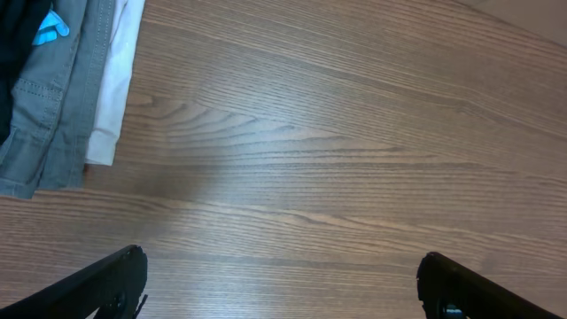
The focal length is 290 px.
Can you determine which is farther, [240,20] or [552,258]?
[552,258]

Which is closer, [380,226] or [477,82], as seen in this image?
[380,226]

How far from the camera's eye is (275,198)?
1.339 ft

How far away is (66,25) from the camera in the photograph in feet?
0.857

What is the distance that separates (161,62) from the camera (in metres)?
0.354

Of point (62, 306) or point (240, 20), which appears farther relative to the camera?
point (240, 20)

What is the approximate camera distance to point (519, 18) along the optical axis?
0.520 meters

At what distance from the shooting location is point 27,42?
24.2cm

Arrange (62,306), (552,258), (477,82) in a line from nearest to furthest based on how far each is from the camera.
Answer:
1. (62,306)
2. (477,82)
3. (552,258)

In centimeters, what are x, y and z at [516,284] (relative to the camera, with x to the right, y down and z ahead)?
(46.3, 24.9, 56.7)

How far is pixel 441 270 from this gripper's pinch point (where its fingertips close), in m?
0.048

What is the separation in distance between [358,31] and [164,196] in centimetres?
36.1

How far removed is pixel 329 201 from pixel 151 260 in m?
0.255

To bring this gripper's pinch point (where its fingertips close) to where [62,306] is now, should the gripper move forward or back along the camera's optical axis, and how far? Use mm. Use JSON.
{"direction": "back", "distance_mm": 35}

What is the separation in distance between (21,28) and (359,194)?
1.395ft

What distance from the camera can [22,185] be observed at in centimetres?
26.9

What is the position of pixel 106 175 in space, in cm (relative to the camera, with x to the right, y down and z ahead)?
(-21.4, 1.9, 34.4)

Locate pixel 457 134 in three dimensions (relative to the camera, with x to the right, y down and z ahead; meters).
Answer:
(0.301, -0.045, 0.497)

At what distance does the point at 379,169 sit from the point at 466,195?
0.192m

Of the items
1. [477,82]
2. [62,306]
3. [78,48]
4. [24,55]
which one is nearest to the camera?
[62,306]

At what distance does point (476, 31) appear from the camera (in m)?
0.493

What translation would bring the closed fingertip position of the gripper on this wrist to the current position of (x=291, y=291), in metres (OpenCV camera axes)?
(0.012, 0.162, 0.331)

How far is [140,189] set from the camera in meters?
0.356

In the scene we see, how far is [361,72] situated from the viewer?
0.434 metres

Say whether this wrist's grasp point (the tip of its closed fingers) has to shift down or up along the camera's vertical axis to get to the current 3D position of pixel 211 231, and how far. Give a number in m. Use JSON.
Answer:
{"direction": "down", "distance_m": 0.062}

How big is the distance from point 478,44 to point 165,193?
56.4 cm

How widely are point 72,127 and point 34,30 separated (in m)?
0.094
